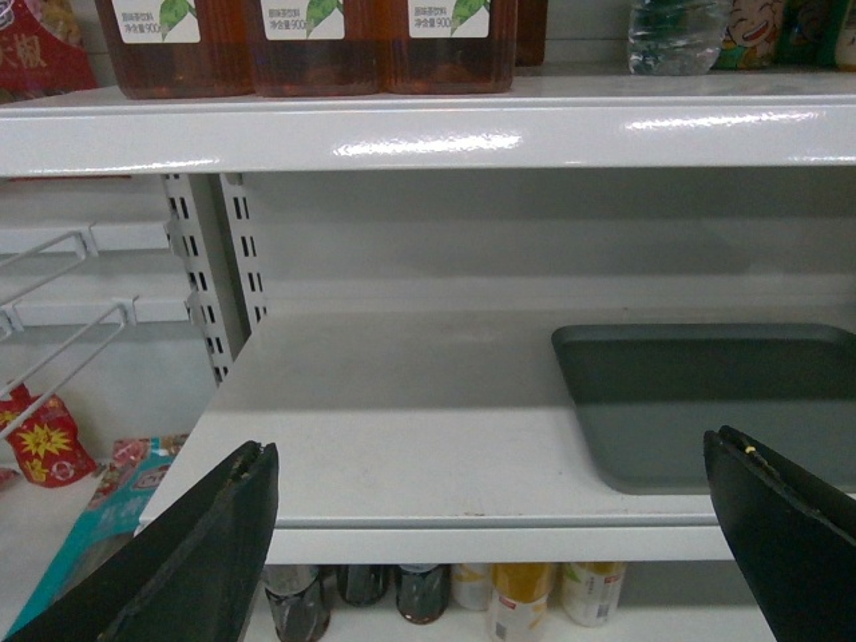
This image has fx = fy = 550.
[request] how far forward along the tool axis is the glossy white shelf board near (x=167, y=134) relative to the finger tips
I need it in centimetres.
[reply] 18 centimetres
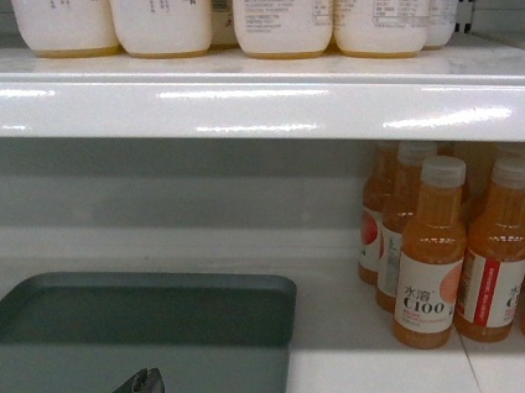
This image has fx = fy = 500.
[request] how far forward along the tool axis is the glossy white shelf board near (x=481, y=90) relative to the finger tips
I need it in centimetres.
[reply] 20 centimetres
